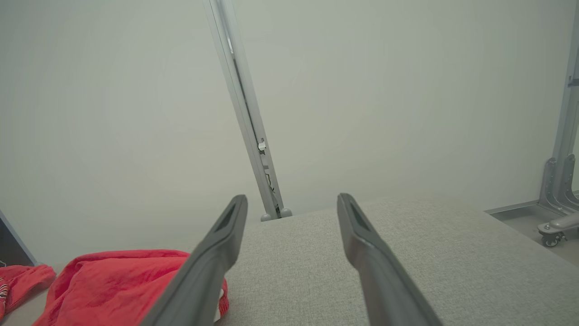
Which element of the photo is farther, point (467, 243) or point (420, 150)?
point (420, 150)

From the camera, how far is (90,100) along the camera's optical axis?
0.648 meters

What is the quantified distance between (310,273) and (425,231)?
0.187m

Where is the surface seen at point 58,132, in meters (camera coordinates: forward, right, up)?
(0.673, -0.732, 0.152)

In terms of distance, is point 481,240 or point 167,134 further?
point 167,134

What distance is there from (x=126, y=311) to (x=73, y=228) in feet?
2.761

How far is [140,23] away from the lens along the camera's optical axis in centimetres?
58.9

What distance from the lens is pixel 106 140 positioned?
0.687m

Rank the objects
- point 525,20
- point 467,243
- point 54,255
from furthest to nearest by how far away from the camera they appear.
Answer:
1. point 54,255
2. point 525,20
3. point 467,243

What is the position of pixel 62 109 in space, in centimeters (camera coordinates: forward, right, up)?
(65.2, -69.9, 21.8)

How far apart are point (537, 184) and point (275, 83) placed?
97.2 cm

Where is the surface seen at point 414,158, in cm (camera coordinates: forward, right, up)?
(72.0, 40.8, 7.1)

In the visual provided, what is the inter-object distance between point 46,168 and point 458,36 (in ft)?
4.424

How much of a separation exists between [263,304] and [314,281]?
0.068 meters

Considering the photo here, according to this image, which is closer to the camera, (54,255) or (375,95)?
(375,95)

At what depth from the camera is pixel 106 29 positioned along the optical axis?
58.9 centimetres

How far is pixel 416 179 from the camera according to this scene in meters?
0.744

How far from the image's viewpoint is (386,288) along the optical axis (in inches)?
2.44

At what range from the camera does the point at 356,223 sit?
0.274 ft

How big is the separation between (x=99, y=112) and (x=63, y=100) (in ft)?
0.375

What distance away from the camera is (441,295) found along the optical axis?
22.4cm

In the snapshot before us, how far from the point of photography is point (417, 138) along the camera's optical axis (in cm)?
69.9

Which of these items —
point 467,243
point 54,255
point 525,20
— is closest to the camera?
point 467,243
